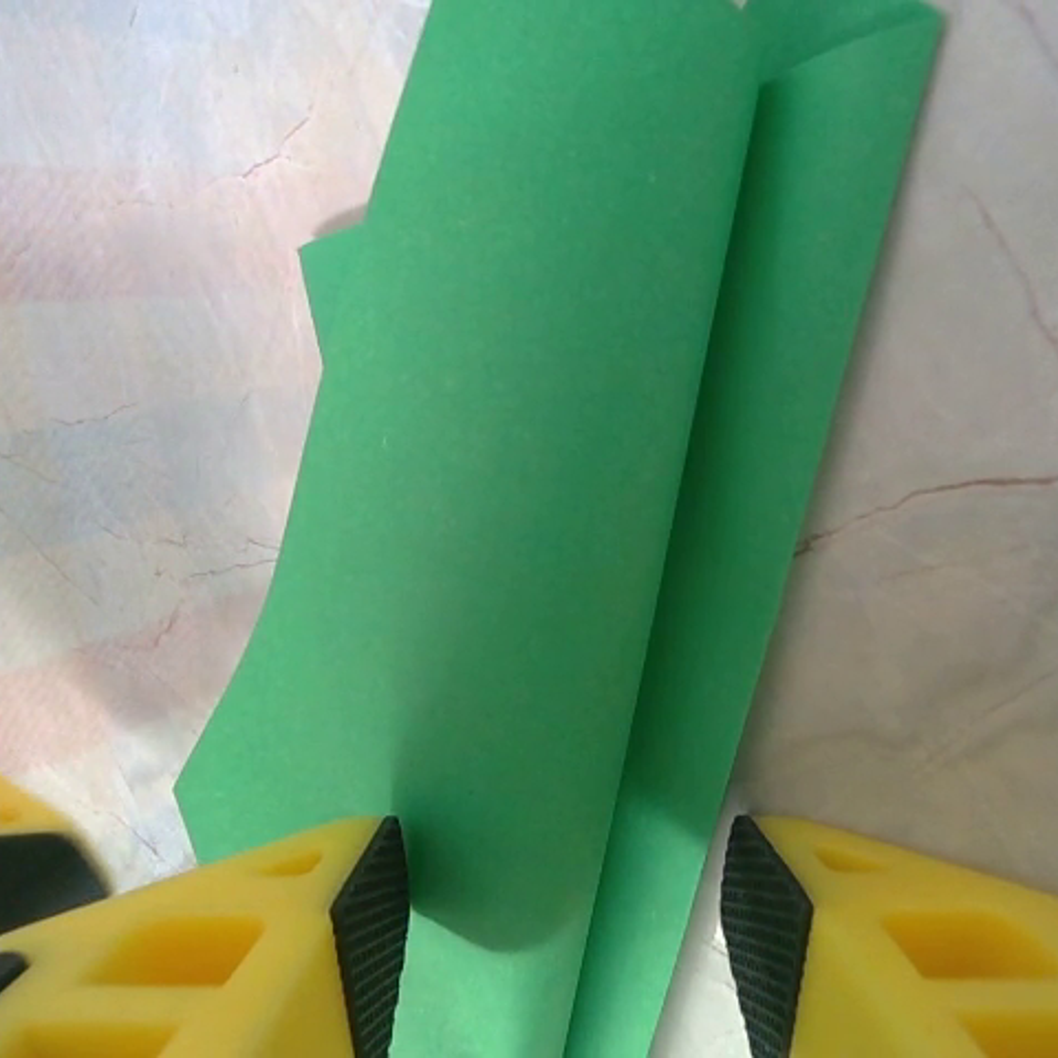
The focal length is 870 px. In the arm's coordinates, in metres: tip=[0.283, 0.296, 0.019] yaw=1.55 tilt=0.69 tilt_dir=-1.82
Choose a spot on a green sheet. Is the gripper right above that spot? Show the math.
Green sheet: pixel (441, 671)
Going straight down, the gripper lands at: (570, 858)
Offset right in the image ≈ -0.007 m
Offset up in the image ≈ 0.024 m
Image right, in the arm's axes = (cos(yaw), sin(yaw)) = (cos(1.55), sin(1.55)) = (0.021, 1.000)
Image up, in the arm's axes = (-sin(yaw), cos(yaw)) = (-1.000, 0.021)
Move = offset right * image right + offset up * image up = -0.007 * (0.021, 1.000) + 0.024 * (-1.000, 0.021) = (-0.024, -0.006) m
Target = tip + move = (0.283, 0.296) + (-0.024, -0.006) = (0.259, 0.290) m
Length of the move = sqrt((-0.024)^2 + (-0.006)^2) = 0.025 m
Lined up (within 0.02 m)? 0.025 >= 0.02, so no
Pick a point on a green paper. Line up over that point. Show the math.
Green paper: pixel (834, 126)
Going straight down, the gripper lands at: (570, 858)
Offset right in the image ≈ 0.021 m
Offset up in the image ≈ 0.070 m
Image right, in the arm's axes = (cos(yaw), sin(yaw)) = (cos(1.55), sin(1.55)) = (0.021, 1.000)
Image up, in the arm's axes = (-sin(yaw), cos(yaw)) = (-1.000, 0.021)
Move = offset right * image right + offset up * image up = 0.021 * (0.021, 1.000) + 0.070 * (-1.000, 0.021) = (-0.070, 0.022) m
Target = tip + move = (0.283, 0.296) + (-0.070, 0.022) = (0.213, 0.318) m
Length of the move = sqrt((-0.070)^2 + 0.022^2) = 0.073 m
Lined up before the move (within 0.02 m)? 0.073 >= 0.02, so no
